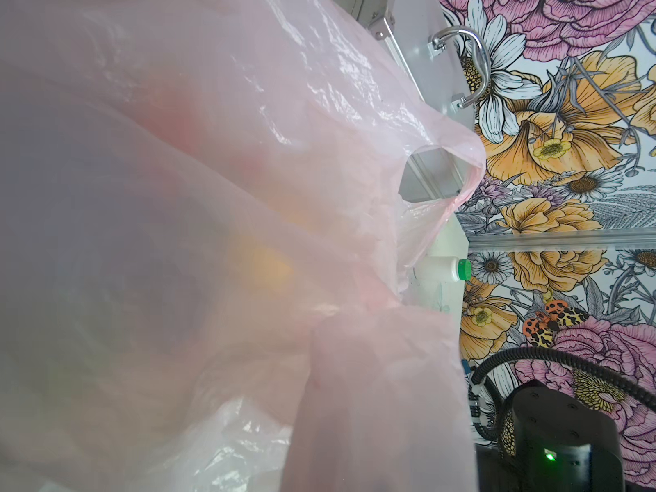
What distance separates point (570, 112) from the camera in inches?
20.73

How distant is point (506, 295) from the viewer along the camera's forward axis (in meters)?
0.854

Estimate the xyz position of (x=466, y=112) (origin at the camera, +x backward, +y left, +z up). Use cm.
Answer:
(-37.2, -19.4, 17.4)

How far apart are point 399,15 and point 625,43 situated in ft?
1.544

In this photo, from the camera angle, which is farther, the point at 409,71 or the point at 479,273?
the point at 479,273

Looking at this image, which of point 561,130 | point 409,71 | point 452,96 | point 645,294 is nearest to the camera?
point 409,71

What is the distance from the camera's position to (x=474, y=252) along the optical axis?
37.96 inches

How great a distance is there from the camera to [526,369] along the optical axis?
757 mm

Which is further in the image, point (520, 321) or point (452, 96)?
point (520, 321)

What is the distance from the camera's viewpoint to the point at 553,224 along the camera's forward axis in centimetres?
80.1

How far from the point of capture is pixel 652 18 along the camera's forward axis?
1.245 feet

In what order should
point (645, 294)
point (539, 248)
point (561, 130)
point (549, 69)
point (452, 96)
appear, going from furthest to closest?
point (539, 248) > point (645, 294) > point (561, 130) > point (549, 69) > point (452, 96)

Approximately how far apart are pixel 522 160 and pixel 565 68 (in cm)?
21.9

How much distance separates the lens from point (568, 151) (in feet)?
1.958

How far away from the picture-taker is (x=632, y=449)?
1.947 feet

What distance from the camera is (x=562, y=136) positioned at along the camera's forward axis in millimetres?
572

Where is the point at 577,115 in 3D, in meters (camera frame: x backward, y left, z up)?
(-0.527, -0.505, 0.247)

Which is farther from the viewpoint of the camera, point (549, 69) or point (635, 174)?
point (635, 174)

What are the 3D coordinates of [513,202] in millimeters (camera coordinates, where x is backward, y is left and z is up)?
(-776, -543, 119)

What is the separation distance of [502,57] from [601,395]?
773mm

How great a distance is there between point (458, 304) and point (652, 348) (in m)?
0.438

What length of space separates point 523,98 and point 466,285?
579 millimetres

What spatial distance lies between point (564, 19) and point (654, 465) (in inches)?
33.70
